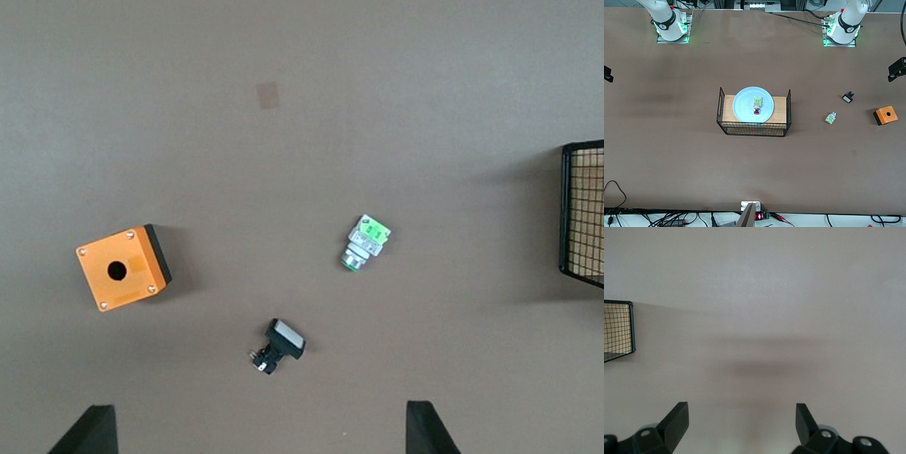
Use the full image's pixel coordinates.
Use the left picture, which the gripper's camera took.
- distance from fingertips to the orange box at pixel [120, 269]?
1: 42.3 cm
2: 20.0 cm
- 1
